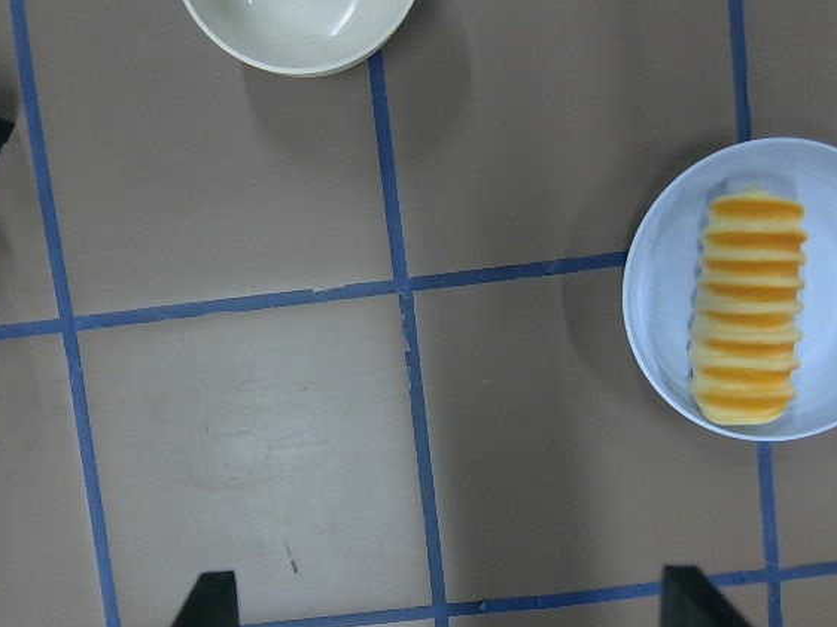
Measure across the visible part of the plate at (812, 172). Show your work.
True size ~ 19.6 cm
Edge pixels: (743, 143), (743, 438)
Size in pixels = 438 - 143 = 295 px
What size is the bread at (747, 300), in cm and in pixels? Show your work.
True size ~ 14.9 cm
Edge pixels: (739, 423), (755, 190)
Size in pixels = sqrt((755 - 739)**2 + (423 - 190)**2) = 234 px
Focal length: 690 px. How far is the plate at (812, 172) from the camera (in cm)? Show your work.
Depth = focal length * true size / size in pixels = 690 * 19.6 / 295 = 45.8 cm
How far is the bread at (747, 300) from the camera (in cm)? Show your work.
Depth = focal length * true size / size in pixels = 690 * 14.9 / 234 = 43.9 cm
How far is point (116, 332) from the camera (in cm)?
48.8
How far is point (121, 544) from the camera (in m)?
0.503
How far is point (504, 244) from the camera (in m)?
0.477
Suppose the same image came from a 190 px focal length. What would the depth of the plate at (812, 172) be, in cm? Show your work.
Depth = focal length * true size / size in pixels = 190 * 19.6 / 295 = 12.6 cm
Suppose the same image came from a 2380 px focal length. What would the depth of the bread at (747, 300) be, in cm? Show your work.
Depth = focal length * true size / size in pixels = 2380 * 14.9 / 234 = 151.5 cm
